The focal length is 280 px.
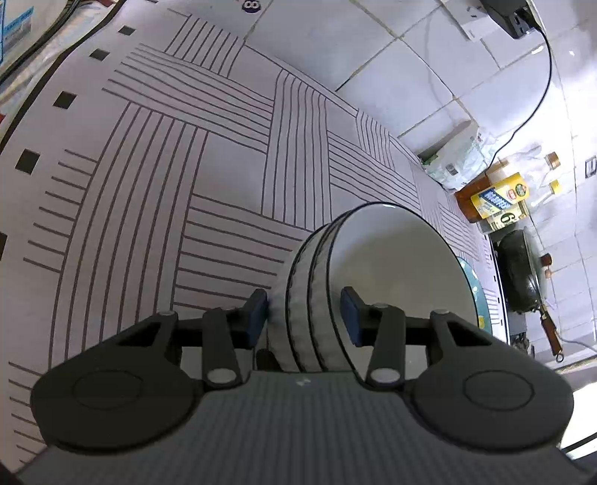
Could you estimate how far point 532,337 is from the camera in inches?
39.99

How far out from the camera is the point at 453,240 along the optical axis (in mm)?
429

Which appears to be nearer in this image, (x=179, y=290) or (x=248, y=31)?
(x=179, y=290)

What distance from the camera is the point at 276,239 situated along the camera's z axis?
7.77 inches

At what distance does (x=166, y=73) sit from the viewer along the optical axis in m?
0.186

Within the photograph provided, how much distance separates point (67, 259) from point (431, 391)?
161 millimetres

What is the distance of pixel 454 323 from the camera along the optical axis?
0.080 meters

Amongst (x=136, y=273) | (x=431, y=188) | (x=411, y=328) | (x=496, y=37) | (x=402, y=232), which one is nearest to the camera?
(x=411, y=328)

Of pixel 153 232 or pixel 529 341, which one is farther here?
pixel 529 341

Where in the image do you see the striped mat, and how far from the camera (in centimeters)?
[209,157], 18.8 centimeters

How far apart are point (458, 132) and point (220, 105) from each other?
395 mm

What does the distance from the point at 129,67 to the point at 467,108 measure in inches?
17.77

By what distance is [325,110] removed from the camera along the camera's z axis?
31.7 centimetres

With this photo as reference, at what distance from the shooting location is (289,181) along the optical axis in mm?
231

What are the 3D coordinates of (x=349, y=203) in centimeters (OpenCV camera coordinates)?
(4.4, -2.9, 27.3)

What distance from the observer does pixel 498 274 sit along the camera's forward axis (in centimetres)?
60.7

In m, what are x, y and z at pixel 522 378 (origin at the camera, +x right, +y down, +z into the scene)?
(0.055, 0.037, 0.048)

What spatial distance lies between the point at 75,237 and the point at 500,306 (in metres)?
0.731
